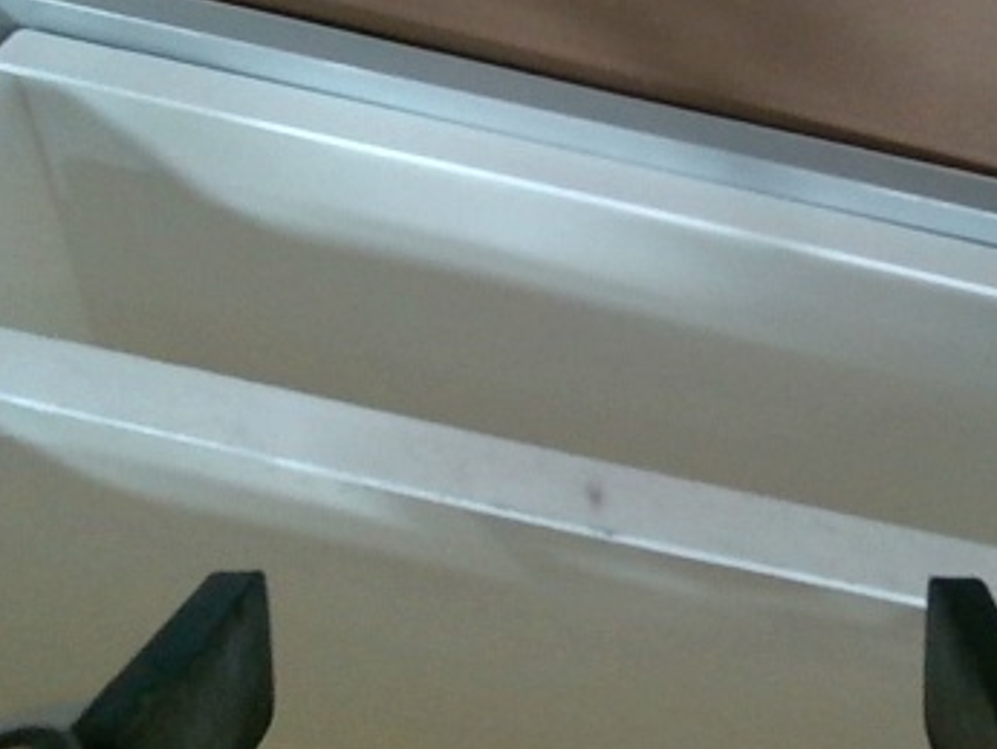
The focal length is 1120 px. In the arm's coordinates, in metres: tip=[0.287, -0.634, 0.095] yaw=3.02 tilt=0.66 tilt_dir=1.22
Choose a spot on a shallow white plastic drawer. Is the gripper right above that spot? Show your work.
Shallow white plastic drawer: pixel (605, 374)
Going straight down, the gripper lands at: (611, 577)
Gap right in the image ~ -0.017 m
Gap up in the image ~ -0.036 m (as if seen from straight overhead; perspective puts the point's pixel above the landing spot)
Image right, in the arm's axes = (cos(yaw), sin(yaw)) = (cos(3.02), sin(3.02)) = (-0.993, 0.121)
Image up, in the arm's axes = (-sin(yaw), cos(yaw)) = (-0.121, -0.993)
Move = gap right * image right + gap up * image up = -0.017 * (-0.993, 0.121) + (-0.036) * (-0.121, -0.993) = (0.021, 0.034) m
Target = tip + move = (0.287, -0.634) + (0.021, 0.034) = (0.308, -0.600) m
Distance to move = sqrt(0.021**2 + 0.034**2) = 0.040 m
Lined up (within 0.02 m)? 0.040 >= 0.02, so no
